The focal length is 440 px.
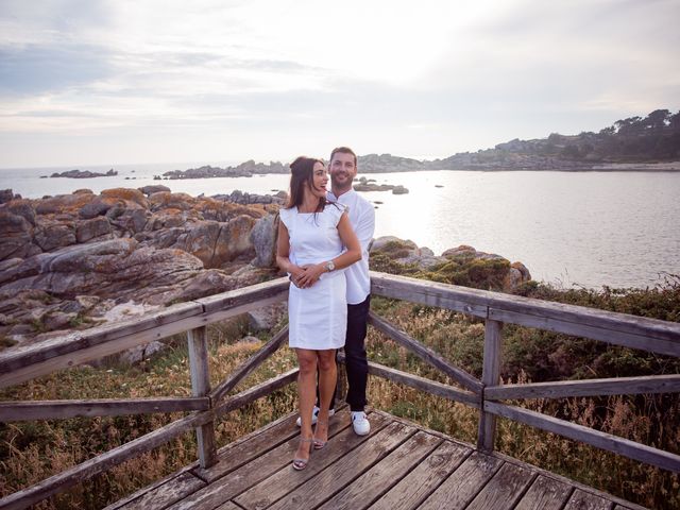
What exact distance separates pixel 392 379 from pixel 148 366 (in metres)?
7.99

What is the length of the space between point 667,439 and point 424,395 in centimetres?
236

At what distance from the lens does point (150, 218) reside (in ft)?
95.7

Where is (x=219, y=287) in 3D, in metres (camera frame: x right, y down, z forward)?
(-4.49, 1.21, 16.34)

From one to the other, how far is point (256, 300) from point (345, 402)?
155 cm

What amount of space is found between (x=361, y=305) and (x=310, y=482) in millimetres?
1431

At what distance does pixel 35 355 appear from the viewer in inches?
93.1

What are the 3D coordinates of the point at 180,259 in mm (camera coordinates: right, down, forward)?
(-7254, 217, 19922)

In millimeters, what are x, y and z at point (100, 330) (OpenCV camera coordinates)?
(-1467, 465, 2689)

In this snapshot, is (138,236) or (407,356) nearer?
(407,356)

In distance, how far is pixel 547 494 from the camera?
3043 millimetres

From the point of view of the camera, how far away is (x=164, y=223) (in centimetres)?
2841

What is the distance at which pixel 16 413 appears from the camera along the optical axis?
2.39m

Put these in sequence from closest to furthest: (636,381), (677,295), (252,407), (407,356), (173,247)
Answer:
(636,381)
(252,407)
(677,295)
(407,356)
(173,247)

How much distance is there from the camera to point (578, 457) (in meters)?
4.06

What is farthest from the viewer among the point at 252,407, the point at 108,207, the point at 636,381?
the point at 108,207

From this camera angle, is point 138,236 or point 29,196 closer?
point 138,236

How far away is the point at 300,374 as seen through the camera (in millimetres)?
3646

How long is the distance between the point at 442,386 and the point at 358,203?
1.74 m

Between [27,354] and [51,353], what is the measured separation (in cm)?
12

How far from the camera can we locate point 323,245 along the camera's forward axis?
3457mm

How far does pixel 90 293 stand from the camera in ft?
63.0

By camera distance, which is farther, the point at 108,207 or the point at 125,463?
the point at 108,207
